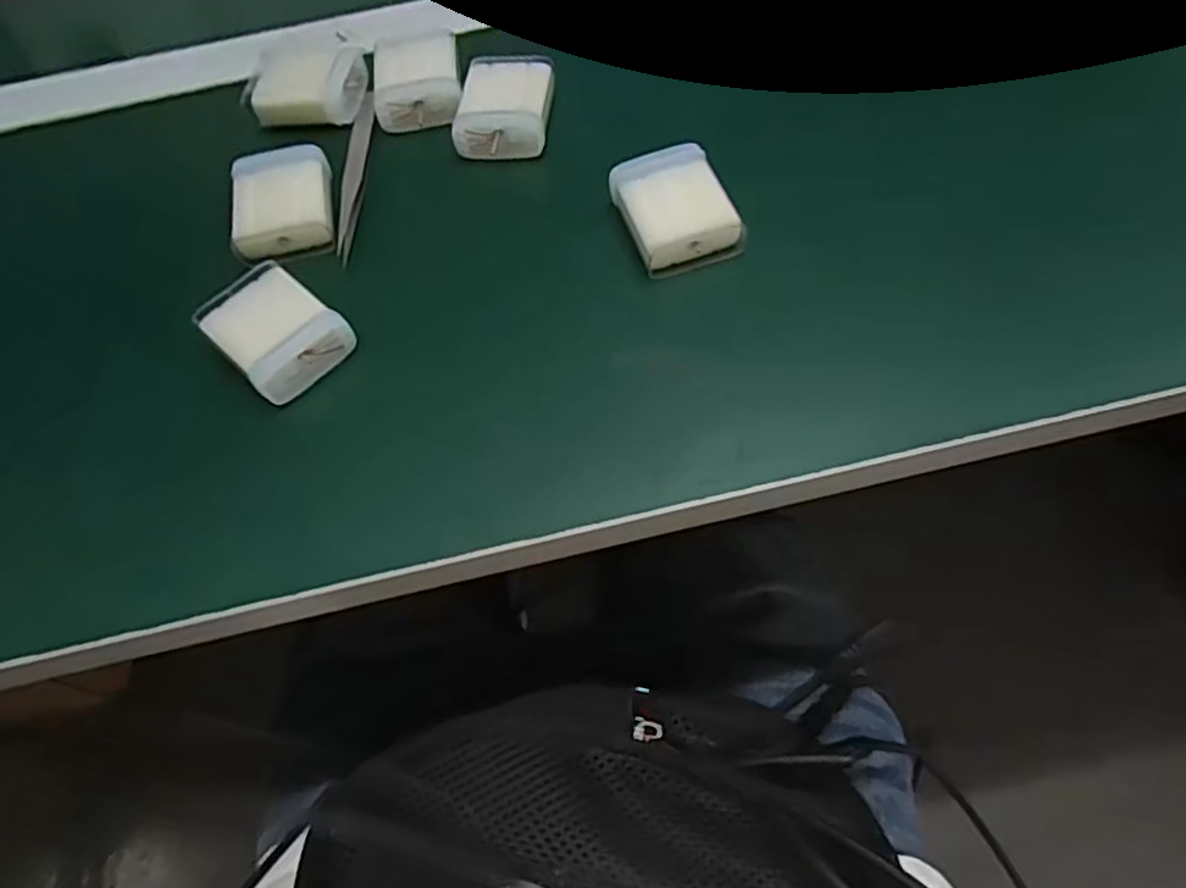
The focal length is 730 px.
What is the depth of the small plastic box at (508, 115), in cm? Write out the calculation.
Endpoints: (503, 56), (503, 161)
True size ≈ 5.0 cm
Size in pixels = 161 - 56 = 105 px
Distance from the camera = focal length · true size / size in pixels = 730 · 5.0 / 105 = 34.8 cm
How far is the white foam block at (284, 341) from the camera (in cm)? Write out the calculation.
Endpoints: (233, 282), (322, 377)
True size ≈ 5.2 cm
Size in pixels = √((322 - 233)² + (377 - 282)²) = 130 px
Distance from the camera = focal length · true size / size in pixels = 730 · 5.2 / 130 = 29.2 cm
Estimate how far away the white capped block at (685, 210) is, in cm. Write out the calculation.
Endpoints: (649, 153), (705, 265)
True size ≈ 5.3 cm
Size in pixels = √((705 - 649)² + (265 - 153)²) = 125 px
Distance from the camera = focal length · true size / size in pixels = 730 · 5.3 / 125 = 31.0 cm
